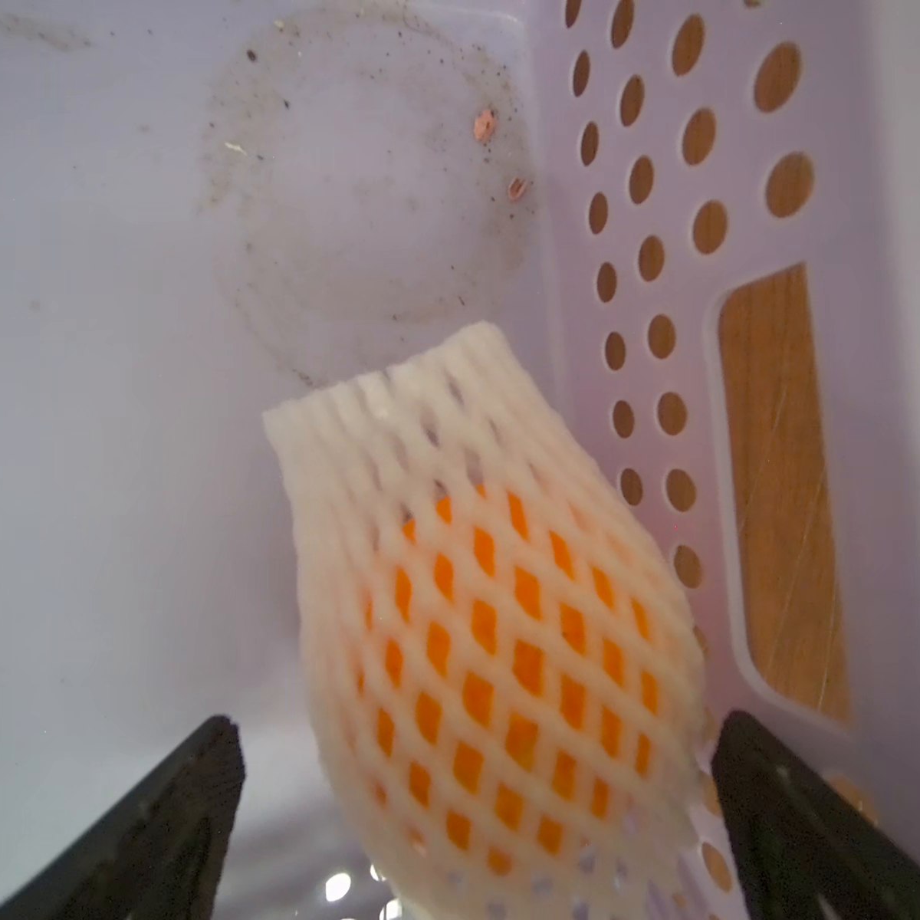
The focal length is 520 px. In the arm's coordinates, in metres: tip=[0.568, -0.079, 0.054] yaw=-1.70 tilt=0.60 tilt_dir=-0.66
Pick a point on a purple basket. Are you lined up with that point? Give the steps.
Purple basket: at (645, 238)
Where the gripper would land if lowered vertically: (442, 682)
Gap right in the image ~ 0.031 m
Gap up in the image ~ 0.091 m
Image right, in the arm's axes = (cos(yaw), sin(yaw)) = (cos(-1.70), sin(-1.70)) = (-0.129, -0.992)
Image up, in the arm's axes = (-sin(yaw), cos(yaw)) = (0.992, -0.129)
Move = gap right * image right + gap up * image up = 0.031 * (-0.129, -0.992) + 0.091 * (0.992, -0.129) = (0.086, -0.042) m
Target = tip + move = (0.568, -0.079) + (0.086, -0.042) = (0.654, -0.121) m
Length of the move = sqrt(0.086**2 + (-0.042)**2) = 0.096 m
Lined up (within 0.02 m)? 0.096 >= 0.02, so no
